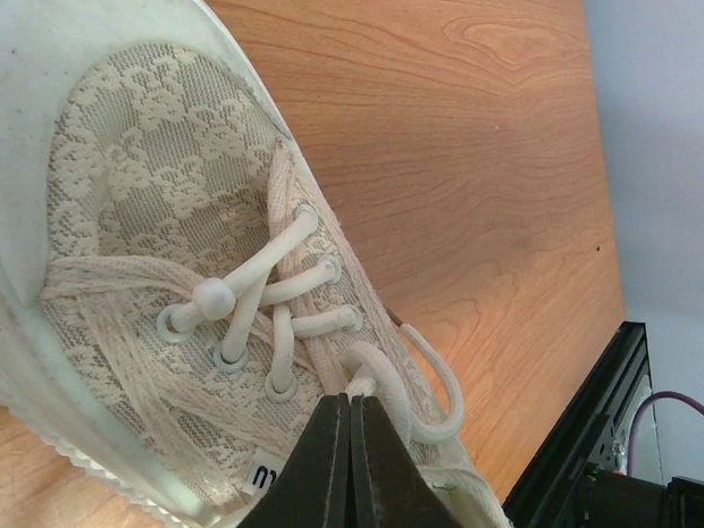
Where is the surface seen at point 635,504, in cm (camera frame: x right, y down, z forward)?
(22.8, 19.4, 35.6)

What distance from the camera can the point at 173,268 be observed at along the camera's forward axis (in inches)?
3.94

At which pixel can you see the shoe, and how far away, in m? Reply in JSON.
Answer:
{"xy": [147, 193], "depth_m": 0.110}

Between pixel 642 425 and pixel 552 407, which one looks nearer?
pixel 552 407

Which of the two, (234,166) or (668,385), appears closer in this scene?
(234,166)

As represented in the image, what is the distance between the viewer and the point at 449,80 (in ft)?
0.928

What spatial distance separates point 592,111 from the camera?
1.651 ft

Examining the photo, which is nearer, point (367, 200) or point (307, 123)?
point (307, 123)

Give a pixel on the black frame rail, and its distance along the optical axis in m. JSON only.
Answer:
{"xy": [579, 443], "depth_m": 0.414}

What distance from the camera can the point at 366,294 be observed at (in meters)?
0.137

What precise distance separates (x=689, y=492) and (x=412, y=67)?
0.377m

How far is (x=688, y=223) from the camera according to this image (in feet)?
1.794

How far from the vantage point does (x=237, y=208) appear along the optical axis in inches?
5.18

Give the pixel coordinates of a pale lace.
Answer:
(369, 369)

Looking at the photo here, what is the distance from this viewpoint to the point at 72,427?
0.313 feet

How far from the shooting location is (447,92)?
0.281m

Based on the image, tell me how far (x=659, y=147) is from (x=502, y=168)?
1.151ft

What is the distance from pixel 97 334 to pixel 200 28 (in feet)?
0.245

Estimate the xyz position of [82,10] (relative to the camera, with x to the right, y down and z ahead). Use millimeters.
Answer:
(-54, -50, 87)

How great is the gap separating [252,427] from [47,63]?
88 millimetres
